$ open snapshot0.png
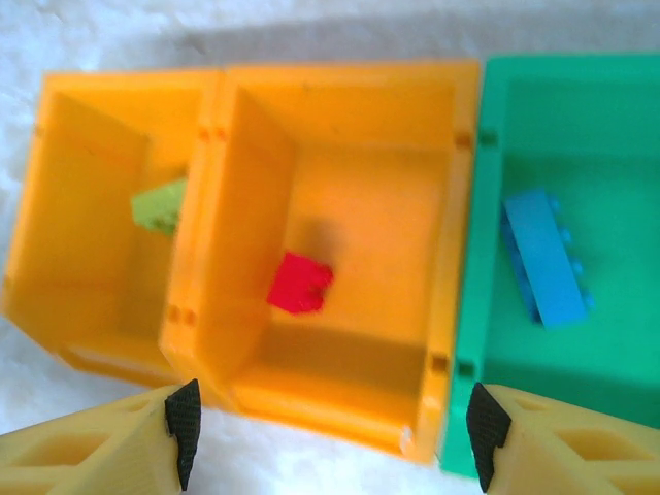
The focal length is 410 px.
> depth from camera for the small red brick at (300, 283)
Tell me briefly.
22.1 cm or so.
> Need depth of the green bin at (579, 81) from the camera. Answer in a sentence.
It's roughly 15.2 cm from the lens.
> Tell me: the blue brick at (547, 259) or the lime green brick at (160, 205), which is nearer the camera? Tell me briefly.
The blue brick, it seems.
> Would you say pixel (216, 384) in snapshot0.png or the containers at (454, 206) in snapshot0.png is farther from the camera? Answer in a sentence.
I think pixel (216, 384) in snapshot0.png.
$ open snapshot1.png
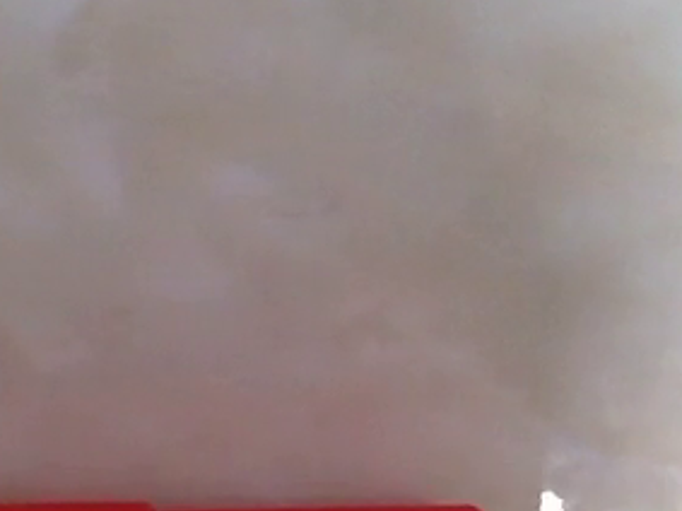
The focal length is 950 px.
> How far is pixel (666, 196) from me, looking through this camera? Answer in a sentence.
I'd say 9.7 cm.
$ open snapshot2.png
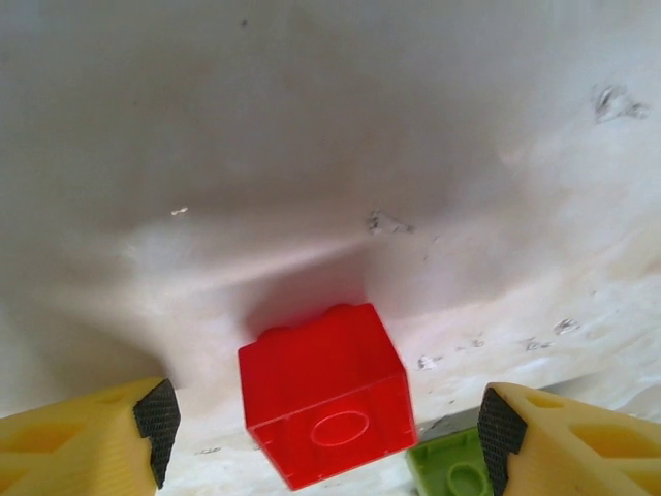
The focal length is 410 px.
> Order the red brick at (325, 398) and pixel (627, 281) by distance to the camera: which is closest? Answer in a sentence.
The red brick at (325, 398) is nearer.
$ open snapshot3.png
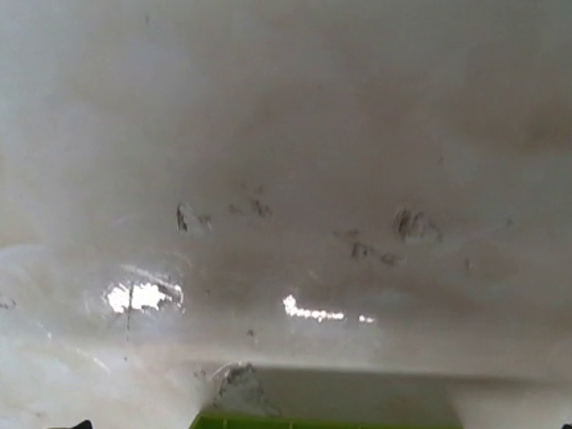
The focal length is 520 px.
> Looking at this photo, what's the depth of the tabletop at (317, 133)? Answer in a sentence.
It's 10.4 cm away.
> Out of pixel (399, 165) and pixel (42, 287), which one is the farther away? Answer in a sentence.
Pixel (42, 287) is the farther one.
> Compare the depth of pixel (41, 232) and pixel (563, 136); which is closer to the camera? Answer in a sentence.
Pixel (563, 136) is in front.
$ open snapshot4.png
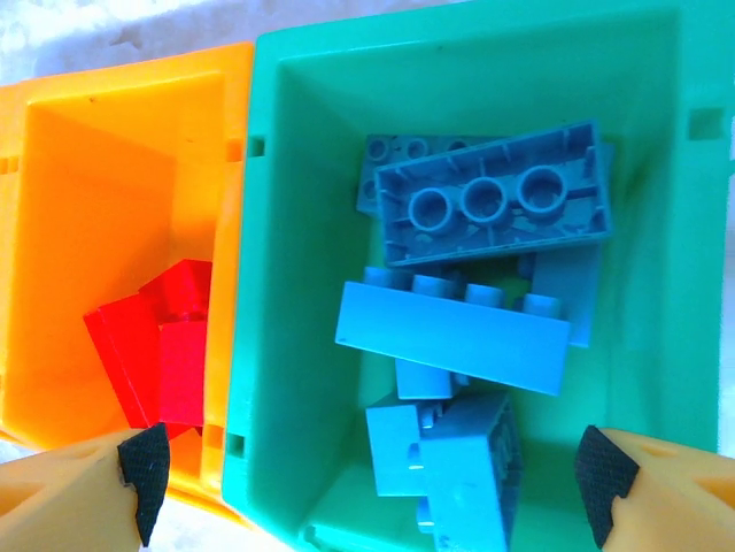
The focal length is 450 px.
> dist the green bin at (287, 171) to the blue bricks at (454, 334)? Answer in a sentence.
My estimate is 7.0 cm.
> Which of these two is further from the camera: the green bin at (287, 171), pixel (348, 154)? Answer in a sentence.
Pixel (348, 154) is deeper.
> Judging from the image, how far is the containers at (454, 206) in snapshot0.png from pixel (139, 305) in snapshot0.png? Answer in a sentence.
I'd say 23.2 cm.
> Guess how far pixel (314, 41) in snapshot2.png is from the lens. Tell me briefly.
Depth: 6.1 cm.
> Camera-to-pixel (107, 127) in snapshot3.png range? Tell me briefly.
Roughly 11.3 cm.
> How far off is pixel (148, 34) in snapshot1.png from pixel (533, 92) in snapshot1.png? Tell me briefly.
Around 3.5 cm.
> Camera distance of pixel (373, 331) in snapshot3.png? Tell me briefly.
About 11.1 cm from the camera.
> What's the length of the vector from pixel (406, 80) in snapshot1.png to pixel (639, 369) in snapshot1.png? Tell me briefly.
Approximately 3.9 cm.
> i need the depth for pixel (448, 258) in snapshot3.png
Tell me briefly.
Roughly 10.4 cm.
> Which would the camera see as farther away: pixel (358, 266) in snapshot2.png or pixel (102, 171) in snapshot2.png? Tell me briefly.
Looks like pixel (358, 266) in snapshot2.png.
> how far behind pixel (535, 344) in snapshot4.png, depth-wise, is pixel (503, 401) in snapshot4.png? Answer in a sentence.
My estimate is 4.3 cm.
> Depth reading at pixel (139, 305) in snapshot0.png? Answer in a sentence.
That's 28.8 cm.
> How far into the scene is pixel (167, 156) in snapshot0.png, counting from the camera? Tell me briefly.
Looks like 29.3 cm.
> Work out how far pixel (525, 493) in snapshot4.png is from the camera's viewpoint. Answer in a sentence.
The camera is 17.1 cm from pixel (525, 493) in snapshot4.png.
